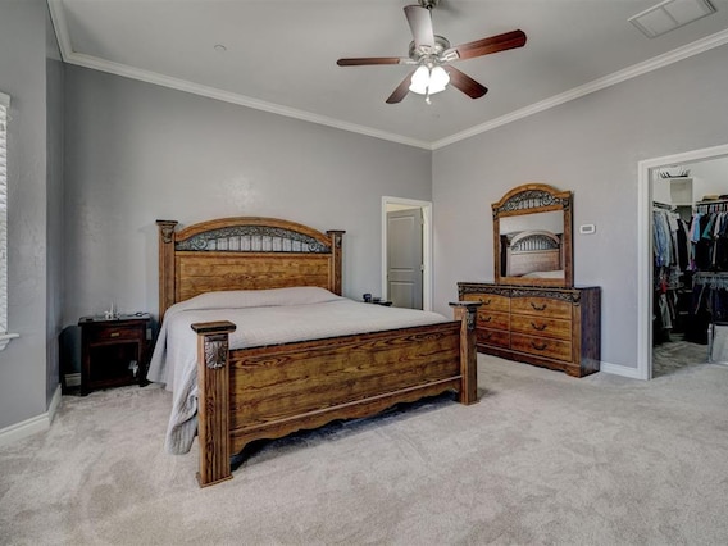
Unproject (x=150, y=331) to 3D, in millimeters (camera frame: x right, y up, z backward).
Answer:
(-2051, -563, -3900)

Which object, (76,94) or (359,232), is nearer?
(76,94)

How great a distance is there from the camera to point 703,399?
10.2 ft

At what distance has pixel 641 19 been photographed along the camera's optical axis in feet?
9.49

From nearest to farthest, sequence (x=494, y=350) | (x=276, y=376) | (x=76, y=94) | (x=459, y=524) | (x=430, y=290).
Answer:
1. (x=459, y=524)
2. (x=276, y=376)
3. (x=76, y=94)
4. (x=494, y=350)
5. (x=430, y=290)

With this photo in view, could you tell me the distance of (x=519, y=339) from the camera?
429 cm

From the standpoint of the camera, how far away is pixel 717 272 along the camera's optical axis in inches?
198

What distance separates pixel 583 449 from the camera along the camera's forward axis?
2.30 m

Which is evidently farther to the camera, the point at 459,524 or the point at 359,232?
the point at 359,232

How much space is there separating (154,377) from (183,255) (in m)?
1.26

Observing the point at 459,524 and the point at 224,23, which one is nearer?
the point at 459,524

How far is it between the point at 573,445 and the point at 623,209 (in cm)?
255

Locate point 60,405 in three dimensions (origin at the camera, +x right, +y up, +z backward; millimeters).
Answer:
(-2310, -1014, -3114)

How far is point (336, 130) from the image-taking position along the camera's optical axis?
5173 millimetres

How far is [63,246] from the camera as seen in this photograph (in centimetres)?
354

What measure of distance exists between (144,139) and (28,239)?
176 centimetres

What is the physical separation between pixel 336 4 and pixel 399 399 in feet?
9.24

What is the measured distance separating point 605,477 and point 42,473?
2.91 m

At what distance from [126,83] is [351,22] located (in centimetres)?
234

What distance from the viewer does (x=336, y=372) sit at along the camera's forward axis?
8.20 feet

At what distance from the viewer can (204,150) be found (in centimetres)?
427

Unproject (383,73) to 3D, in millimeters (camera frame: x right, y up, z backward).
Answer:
(198, 1923, -3816)

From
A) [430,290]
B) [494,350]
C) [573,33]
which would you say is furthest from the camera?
[430,290]
